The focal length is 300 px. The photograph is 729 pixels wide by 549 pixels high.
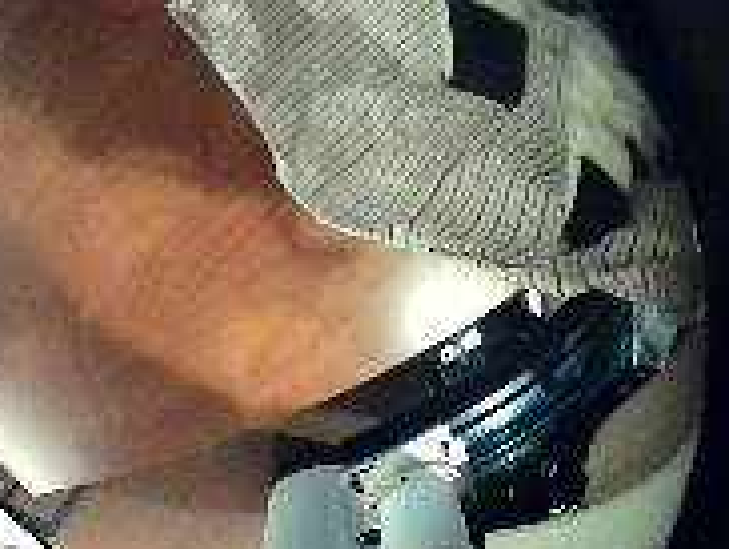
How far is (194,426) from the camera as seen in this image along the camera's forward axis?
208 mm

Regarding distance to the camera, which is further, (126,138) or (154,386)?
(154,386)

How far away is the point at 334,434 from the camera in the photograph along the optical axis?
110.1cm

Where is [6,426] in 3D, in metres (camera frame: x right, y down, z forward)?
(-0.420, 0.190, 0.150)

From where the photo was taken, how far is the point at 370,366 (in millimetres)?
226

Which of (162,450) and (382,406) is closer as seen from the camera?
(162,450)

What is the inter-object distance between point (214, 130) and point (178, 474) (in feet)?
5.015

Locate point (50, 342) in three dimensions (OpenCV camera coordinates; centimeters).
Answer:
(-26.2, 5.2, 15.5)

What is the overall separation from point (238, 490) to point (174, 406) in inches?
52.57

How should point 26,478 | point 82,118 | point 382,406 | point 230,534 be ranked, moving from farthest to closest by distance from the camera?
point 230,534, point 382,406, point 26,478, point 82,118

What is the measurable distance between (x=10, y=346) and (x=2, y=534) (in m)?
0.944

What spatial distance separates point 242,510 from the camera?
3.829 feet

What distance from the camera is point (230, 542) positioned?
4.077 ft

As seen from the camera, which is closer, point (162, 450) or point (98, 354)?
point (98, 354)

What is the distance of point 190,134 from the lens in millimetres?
161

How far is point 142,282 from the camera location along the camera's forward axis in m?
0.171

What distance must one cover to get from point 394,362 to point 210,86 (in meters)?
0.218

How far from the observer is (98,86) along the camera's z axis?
13.5 cm

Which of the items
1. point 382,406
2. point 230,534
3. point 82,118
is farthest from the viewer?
point 230,534

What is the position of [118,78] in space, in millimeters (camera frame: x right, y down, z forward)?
(-132, -143, 139)

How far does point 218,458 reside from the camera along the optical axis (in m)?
1.048

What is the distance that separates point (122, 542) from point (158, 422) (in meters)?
2.405

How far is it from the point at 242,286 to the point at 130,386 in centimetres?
13.9
